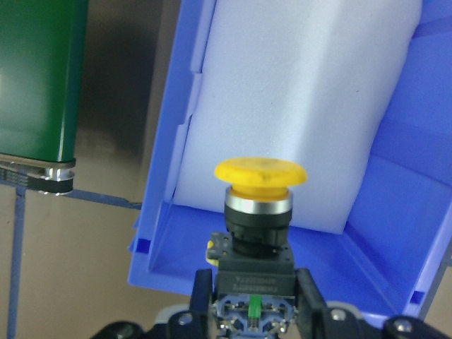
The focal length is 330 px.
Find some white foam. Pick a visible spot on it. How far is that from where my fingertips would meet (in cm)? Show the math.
Where the fingertips would meet: at (251, 287), depth: about 16.0 cm
White foam: at (300, 74), depth: about 29.4 cm
Forward = object depth - fingertip depth = 29.4 - 16.0 = 13.4 cm
Right of the fingertips: about 5.4 cm
Down from the fingertips: about -14.3 cm
Total distance = sqrt(forward^2 + right^2 + down^2) = sqrt(13.4^2 + 5.4^2 + (-14.3)^2) = 20.3 cm
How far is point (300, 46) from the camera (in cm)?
28.7
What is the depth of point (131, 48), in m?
0.307
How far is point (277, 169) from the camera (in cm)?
14.6
